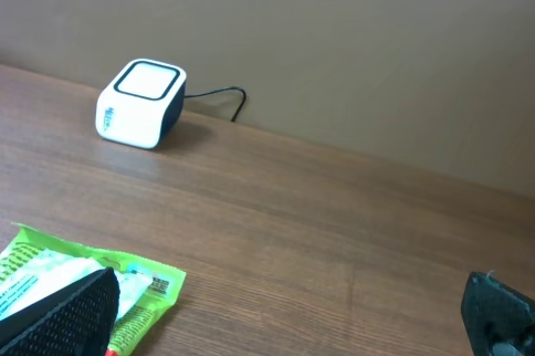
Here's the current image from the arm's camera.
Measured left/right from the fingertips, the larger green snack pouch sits 18.0cm to the left.
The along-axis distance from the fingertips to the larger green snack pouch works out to 10.6cm.
